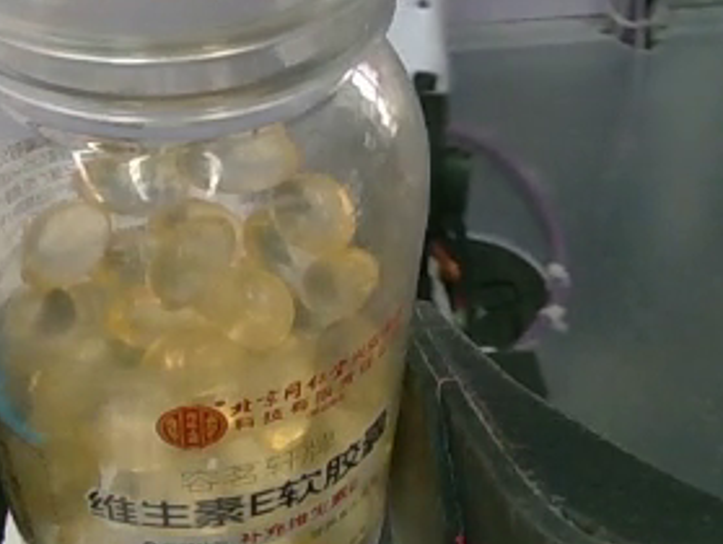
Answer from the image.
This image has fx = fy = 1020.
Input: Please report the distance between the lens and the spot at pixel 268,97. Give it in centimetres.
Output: 7.7 centimetres
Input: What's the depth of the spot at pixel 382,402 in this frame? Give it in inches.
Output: 4.3 inches
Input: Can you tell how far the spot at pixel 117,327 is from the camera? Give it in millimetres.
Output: 87 millimetres
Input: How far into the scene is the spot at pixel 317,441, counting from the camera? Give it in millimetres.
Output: 102 millimetres
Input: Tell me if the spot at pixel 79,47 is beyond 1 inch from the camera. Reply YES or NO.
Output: YES
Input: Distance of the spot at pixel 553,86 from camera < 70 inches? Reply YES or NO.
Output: YES
